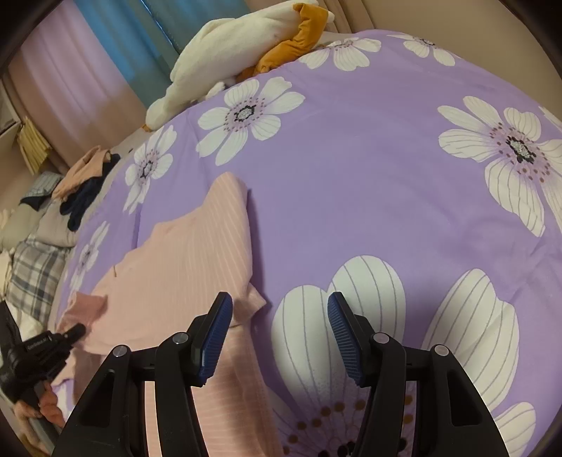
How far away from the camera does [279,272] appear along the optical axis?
15.9 cm

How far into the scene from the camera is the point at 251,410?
0.321ft

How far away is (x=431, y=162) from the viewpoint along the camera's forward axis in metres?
0.154

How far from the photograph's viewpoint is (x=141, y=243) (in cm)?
29.0

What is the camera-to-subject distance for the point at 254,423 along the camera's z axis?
92mm

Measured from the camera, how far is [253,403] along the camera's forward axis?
100mm

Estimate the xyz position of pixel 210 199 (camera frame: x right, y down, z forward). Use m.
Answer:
(-0.072, -0.044, 0.213)

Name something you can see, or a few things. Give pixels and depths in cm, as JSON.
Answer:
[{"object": "bedspread", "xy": [369, 168], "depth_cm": 18.1}]

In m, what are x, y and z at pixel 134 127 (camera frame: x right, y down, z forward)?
(-0.924, -0.721, 1.000)

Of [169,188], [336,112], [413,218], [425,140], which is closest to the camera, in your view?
[413,218]

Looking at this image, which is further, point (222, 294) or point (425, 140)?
point (425, 140)

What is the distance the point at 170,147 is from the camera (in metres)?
0.427

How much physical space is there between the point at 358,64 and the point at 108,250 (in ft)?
2.221

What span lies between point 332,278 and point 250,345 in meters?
0.069

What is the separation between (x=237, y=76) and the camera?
0.467 metres

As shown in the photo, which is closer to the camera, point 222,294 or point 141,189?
point 222,294

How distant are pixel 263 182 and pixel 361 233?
132mm

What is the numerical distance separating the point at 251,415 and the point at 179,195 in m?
0.316
